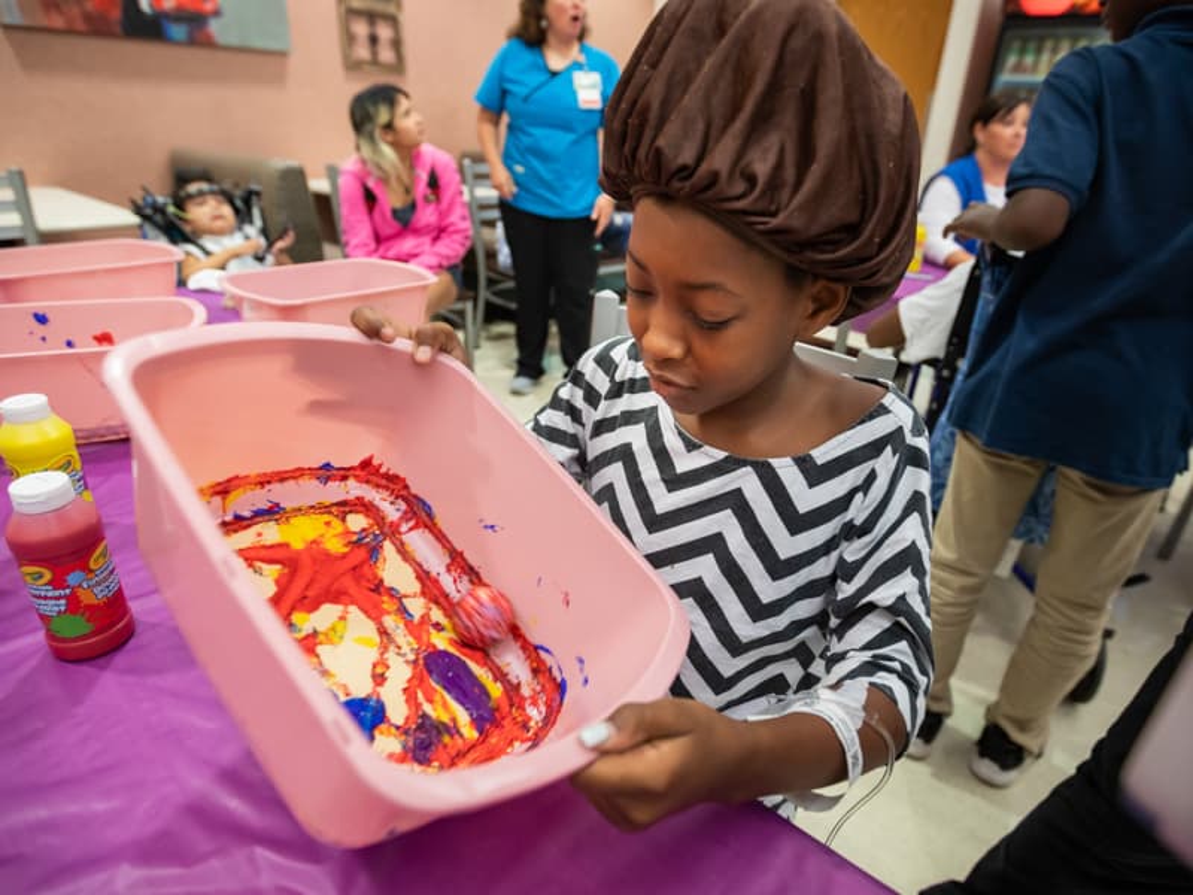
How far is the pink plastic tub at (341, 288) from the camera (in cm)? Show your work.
Opposite edges: (220, 284), (435, 284)
Physical span ≈ 40.4 cm
Span in the image = 435 − 220 = 215 px
Focal length ≈ 700 px
Depth = focal length × physical span ÷ span in the image = 700 × 40.4 ÷ 215 = 131.5 cm
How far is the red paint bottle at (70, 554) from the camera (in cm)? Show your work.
Opposite edges: (31, 473), (103, 655)
Physical span ≈ 17.6 cm
Span in the image = √((103 − 31)² + (655 − 473)²) = 196 px
Depth = focal length × physical span ÷ span in the image = 700 × 17.6 ÷ 196 = 62.9 cm
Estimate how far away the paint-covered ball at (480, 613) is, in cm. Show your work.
Opposite edges: (484, 585), (484, 648)
Physical span ≈ 6.7 cm
Span in the image = 648 − 585 = 63 px
Depth = focal length × physical span ÷ span in the image = 700 × 6.7 ÷ 63 = 74.4 cm
